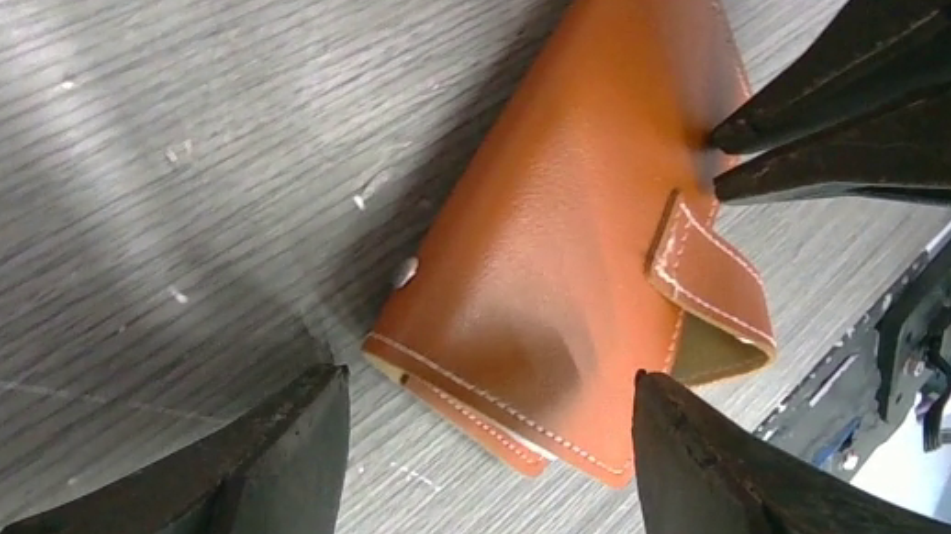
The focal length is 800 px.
Seen from the wrist camera, the card holder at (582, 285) is offset from the fingertips by 19 millimetres right.
The forward offset of the card holder from the gripper's fingertips along the tool axis is 19 millimetres.
